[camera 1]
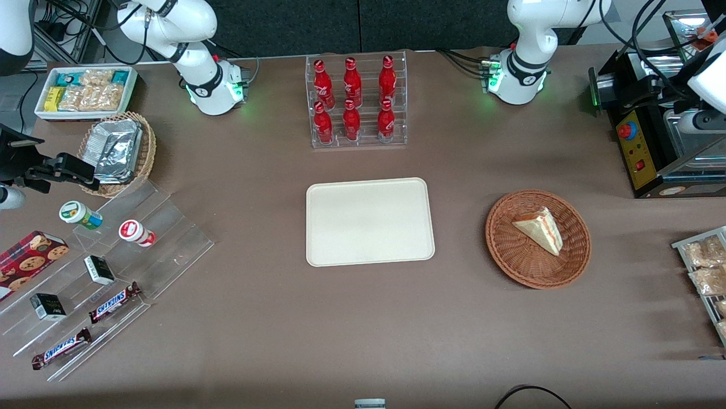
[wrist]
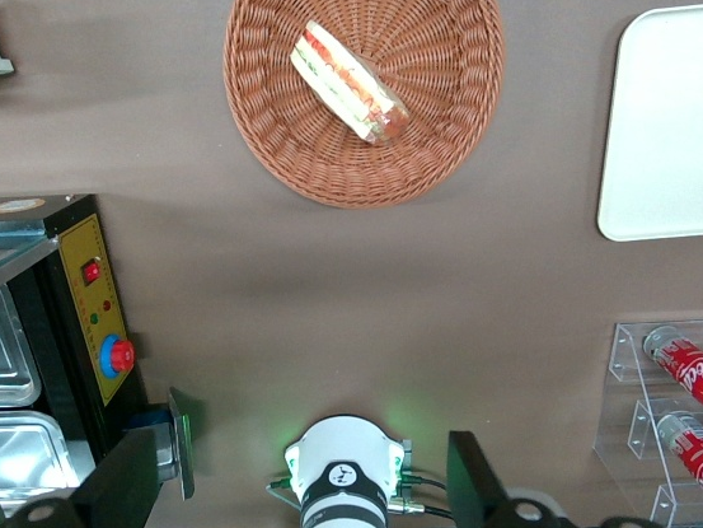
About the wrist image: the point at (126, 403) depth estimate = 0.68 meters
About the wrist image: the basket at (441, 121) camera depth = 0.58 meters
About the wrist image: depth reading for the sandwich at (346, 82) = 0.48 meters
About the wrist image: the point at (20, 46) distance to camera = 0.56 meters
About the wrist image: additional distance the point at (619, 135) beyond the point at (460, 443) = 0.46 meters
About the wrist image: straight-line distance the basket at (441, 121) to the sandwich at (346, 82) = 0.14 meters
